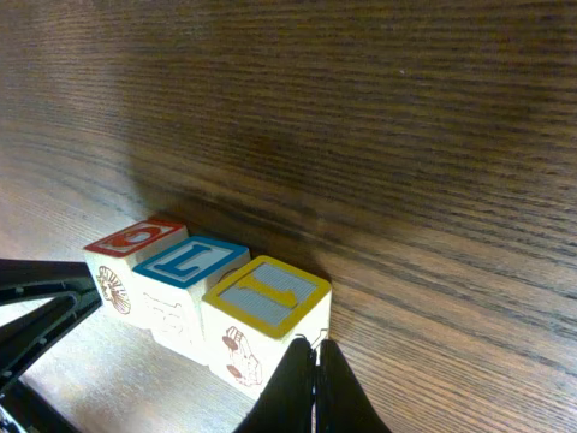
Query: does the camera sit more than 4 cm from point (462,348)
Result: yes
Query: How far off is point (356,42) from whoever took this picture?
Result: approximately 9.1 cm
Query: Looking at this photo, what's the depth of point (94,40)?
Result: approximately 15.1 cm
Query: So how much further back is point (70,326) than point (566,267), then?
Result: approximately 8.9 cm
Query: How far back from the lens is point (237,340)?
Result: approximately 11.3 cm
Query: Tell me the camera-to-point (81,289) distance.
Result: approximately 16.9 cm
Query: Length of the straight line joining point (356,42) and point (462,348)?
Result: approximately 8.5 cm
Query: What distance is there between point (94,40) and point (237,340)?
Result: approximately 12.4 cm
